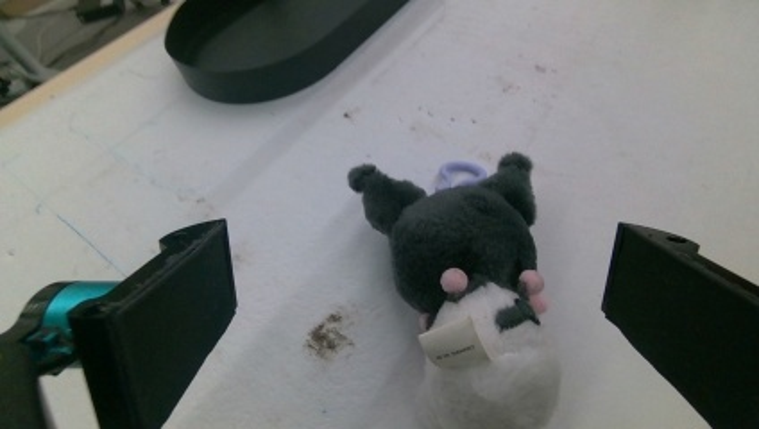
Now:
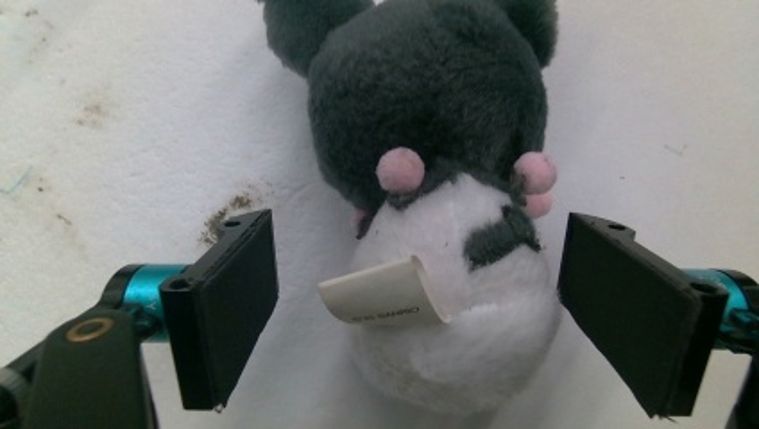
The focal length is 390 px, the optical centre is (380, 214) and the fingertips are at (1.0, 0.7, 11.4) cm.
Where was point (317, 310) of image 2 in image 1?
[392, 395]
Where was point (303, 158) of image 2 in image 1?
[378, 287]
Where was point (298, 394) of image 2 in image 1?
out of view
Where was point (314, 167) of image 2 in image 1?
[387, 291]
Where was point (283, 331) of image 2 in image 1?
[366, 414]
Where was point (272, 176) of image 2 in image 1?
[356, 300]
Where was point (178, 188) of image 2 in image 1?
[289, 309]
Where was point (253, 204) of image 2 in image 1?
[342, 319]
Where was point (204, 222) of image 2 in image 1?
[308, 333]
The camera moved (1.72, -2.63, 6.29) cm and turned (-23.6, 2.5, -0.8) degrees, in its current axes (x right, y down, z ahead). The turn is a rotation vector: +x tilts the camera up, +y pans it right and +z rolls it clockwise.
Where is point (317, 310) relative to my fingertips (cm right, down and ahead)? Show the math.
In image 1: (392, 395)
Lens distortion: small
With the camera's turn undone = (392, 395) rotated by (23.6, -2.5, 0.8) degrees = (373, 223)
Shift in y = 223 − 310 = -87 px
Pixels from centre = 223 − 214 = 9 px
Depth = (focal length × move down − pixels from centre × move ahead) ÷ shift = (390 × (-2.63) − 9 × 6.29) ÷ (-87) = (-1025.7 − 56.61) ÷ (-87) = -1082.31 ÷ (-87) = 12.4 cm
Right of the camera = (x − centre x) × depth ÷ focal length = (317 − 380) × 12.4 ÷ 390 = -2.0 cm
Down from the camera = (y − centre y) × depth ÷ focal length = (310 − 214) × 12.4 ÷ 390 = 3.1 cm
Offset = (right, down, depth) − fingertips = (-2.0, 3.1, 12.4) − (1.0, 0.7, 11.4) = (-3.0, 2.4, 1.0) cm
Between the fingers? no
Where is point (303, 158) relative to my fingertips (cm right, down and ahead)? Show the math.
In image 1: (378, 287)
Lens distortion: small
With the camera's turn undone = (378, 287) rotated by (23.6, -2.5, 0.8) degrees = (361, 124)
Shift in x = 361 − 303 = 58 px
Pixels from centre = 361 − 380 = -19 px
Depth = (focal length × move right − pixels from centre × move ahead) ÷ shift = (390 × 1.72 − (-19) × 6.29) ÷ 58 = (670.8 − (-119.51)) ÷ 58 = 790.31 ÷ 58 = 13.6 cm
Right of the camera = (x − centre x) × depth ÷ focal length = (303 − 380) × 13.6 ÷ 390 = -2.7 cm
Down from the camera = (y − centre y) × depth ÷ focal length = (158 − 214) × 13.6 ÷ 390 = -2.0 cm
Offset = (right, down, depth) − fingertips = (-2.7, -2.0, 13.6) − (1.0, 0.7, 11.4) = (-3.7, -2.7, 2.2) cm
Between the fingers? no
